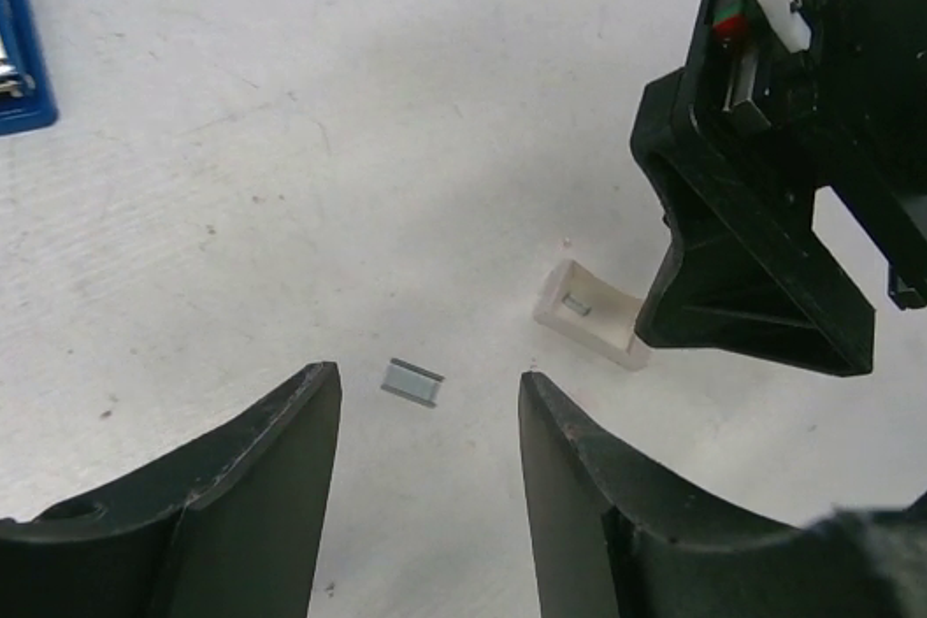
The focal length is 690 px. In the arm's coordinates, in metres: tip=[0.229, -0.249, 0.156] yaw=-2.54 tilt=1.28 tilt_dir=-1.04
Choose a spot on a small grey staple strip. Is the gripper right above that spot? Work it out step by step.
Small grey staple strip: at (415, 383)
Going straight down, the gripper lands at: (351, 474)
Gap right in the image ≈ 0.024 m
Gap up in the image ≈ 0.039 m
Image right, in the arm's axes = (cos(yaw), sin(yaw)) = (cos(-2.54), sin(-2.54)) = (-0.824, -0.566)
Image up, in the arm's axes = (-sin(yaw), cos(yaw)) = (0.566, -0.824)
Move = gap right × image right + gap up × image up = 0.024 × (-0.824, -0.566) + 0.039 × (0.566, -0.824) = (0.002, -0.046) m
Goal = tip + move = (0.229, -0.249) + (0.002, -0.046) = (0.231, -0.295) m
Length of the move = √(0.002² + (-0.046)²) = 0.046 m
Lined up (within 0.02 m)? 0.046 ≥ 0.02, so no
